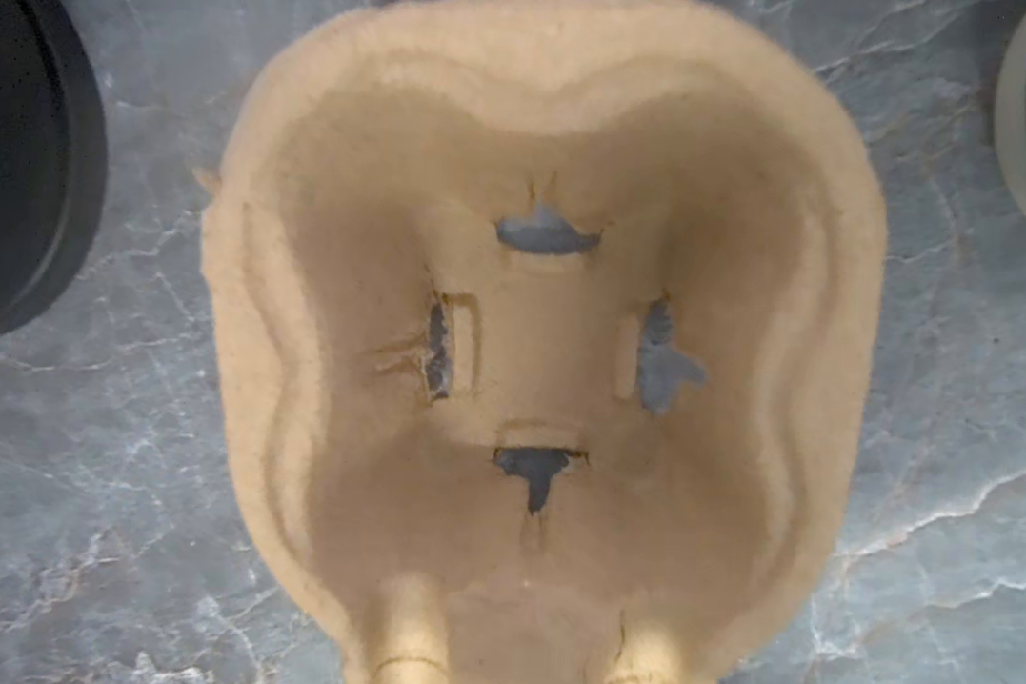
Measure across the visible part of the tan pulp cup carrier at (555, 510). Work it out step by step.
Physical size ≈ 10.1 cm
Edge pixels: (242, 510), (841, 510)
Size in the image = 841 - 242 = 599 px
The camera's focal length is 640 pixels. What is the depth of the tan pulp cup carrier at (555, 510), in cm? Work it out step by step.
Depth = focal length · physical size / size in the image = 640 · 10.1 / 599 = 10.8 cm
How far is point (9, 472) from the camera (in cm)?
16.3
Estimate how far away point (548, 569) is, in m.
0.121
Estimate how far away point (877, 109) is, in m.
0.133
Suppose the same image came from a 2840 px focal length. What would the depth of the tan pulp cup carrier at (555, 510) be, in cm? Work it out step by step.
Depth = focal length · physical size / size in the image = 2840 · 10.1 / 599 = 47.9 cm
